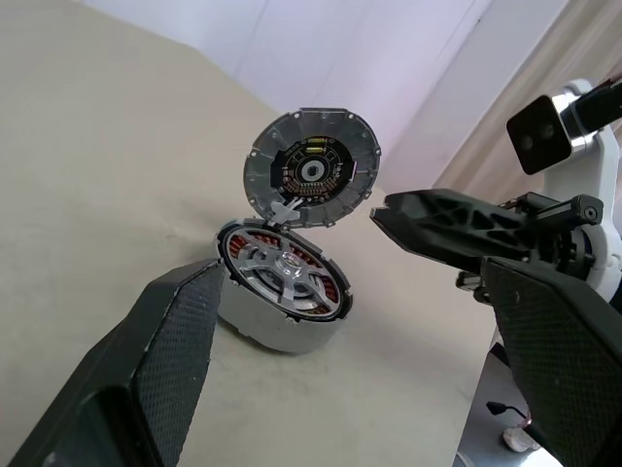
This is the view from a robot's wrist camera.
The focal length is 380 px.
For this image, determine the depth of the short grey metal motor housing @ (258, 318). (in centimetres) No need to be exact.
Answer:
It's about 21 centimetres away.
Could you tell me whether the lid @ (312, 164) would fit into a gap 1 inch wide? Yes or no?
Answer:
No
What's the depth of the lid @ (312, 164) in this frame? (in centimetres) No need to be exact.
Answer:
22 centimetres or so.
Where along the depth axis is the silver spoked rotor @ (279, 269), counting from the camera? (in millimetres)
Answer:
It's 228 millimetres away.
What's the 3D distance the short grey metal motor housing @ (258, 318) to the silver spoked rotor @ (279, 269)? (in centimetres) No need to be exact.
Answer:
I get 3 centimetres.
